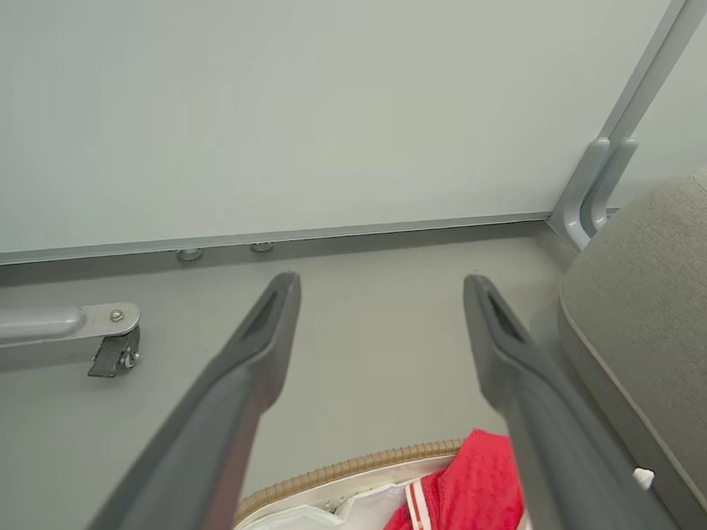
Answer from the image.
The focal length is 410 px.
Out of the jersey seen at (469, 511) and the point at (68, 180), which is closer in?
the jersey seen at (469, 511)
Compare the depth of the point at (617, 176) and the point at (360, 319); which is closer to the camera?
the point at (360, 319)
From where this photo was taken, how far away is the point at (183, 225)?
55.6 cm
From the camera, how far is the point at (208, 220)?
56.2 cm
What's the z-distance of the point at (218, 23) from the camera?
40.2 cm
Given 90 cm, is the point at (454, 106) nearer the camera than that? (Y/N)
Y
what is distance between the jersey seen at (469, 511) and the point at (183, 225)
47.2 cm
